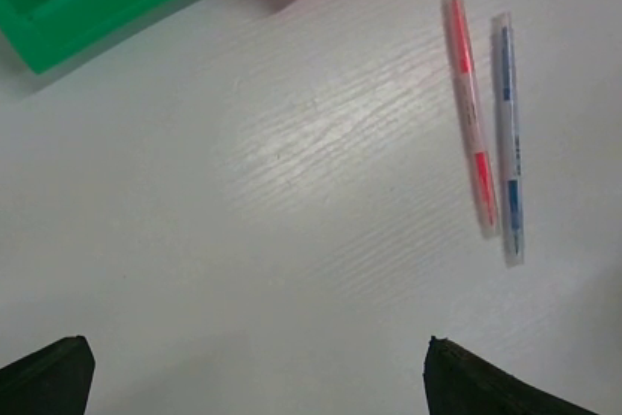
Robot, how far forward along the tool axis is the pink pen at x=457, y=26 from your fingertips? The approach depth from the fingertips to the pink pen at x=457, y=26 is about 26.2 cm.
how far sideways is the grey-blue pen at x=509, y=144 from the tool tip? The left/right gap between the gripper fingers and the grey-blue pen at x=509, y=144 measures 15.2 cm right.
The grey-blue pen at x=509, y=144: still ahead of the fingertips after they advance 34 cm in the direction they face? no
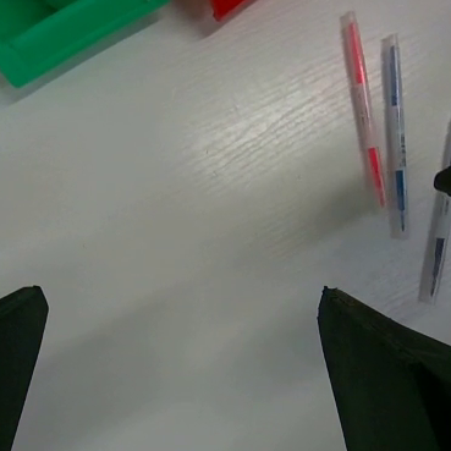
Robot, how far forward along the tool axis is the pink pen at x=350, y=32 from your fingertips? The approach depth from the fingertips to the pink pen at x=350, y=32 is about 26.5 cm.
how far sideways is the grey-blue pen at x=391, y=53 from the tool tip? The left/right gap between the gripper fingers and the grey-blue pen at x=391, y=53 measures 15.5 cm right.
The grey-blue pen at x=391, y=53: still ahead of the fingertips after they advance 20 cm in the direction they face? yes
